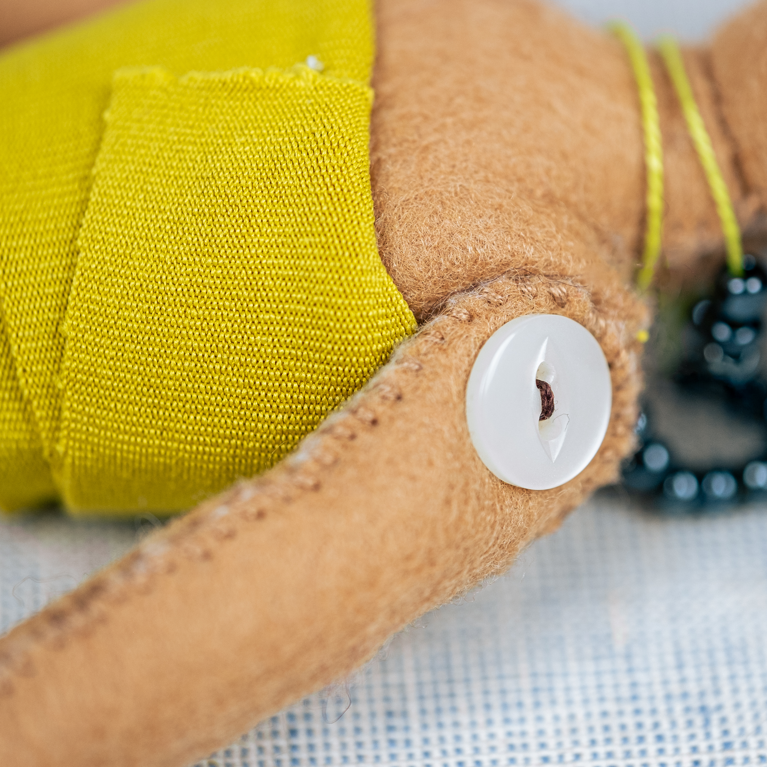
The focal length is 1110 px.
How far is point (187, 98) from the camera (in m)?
0.079
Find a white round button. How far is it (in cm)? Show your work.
Position in the image: (529, 402)
Opposite edges: (528, 488), (549, 314)
Apparent size = sqrt((549 - 528)**2 + (488 - 314)**2) = 175 px
Actual size ~ 1.1 cm
Depth = focal length * actual size / apparent size = 1110 * 1.1 / 175 = 7.0 cm
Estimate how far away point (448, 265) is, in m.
0.074
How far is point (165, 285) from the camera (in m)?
0.075
